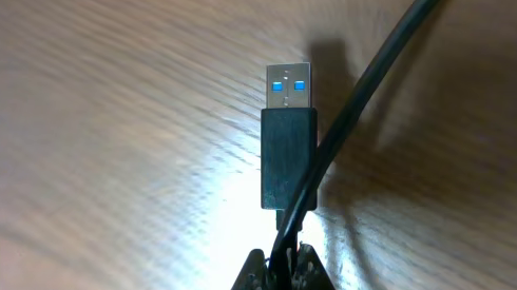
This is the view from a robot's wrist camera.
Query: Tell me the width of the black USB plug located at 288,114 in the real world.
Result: 1.4 centimeters
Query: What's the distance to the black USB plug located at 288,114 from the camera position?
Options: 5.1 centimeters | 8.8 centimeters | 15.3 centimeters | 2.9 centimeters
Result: 8.8 centimeters
